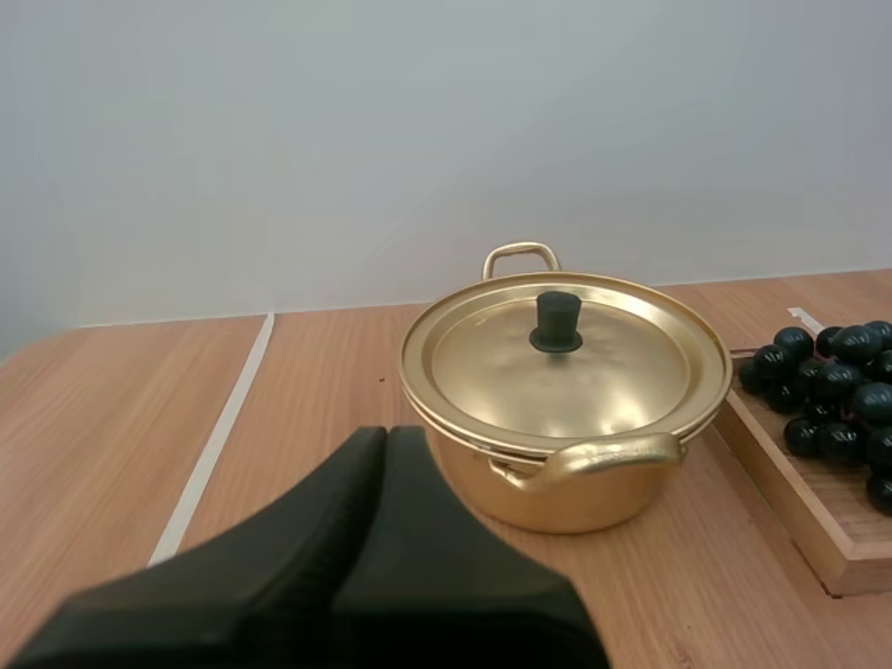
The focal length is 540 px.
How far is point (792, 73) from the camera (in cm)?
42.0
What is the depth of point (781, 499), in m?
0.274
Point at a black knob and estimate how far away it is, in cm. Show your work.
Location: (558, 319)
Opposite edges: (555, 291), (555, 353)
Size in the image = 353 − 291 = 62 px
Real size ≈ 3.2 cm
Depth = focal length × real size ÷ size in the image = 540 × 3.2 ÷ 62 = 27.9 cm
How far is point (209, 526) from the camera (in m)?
0.292
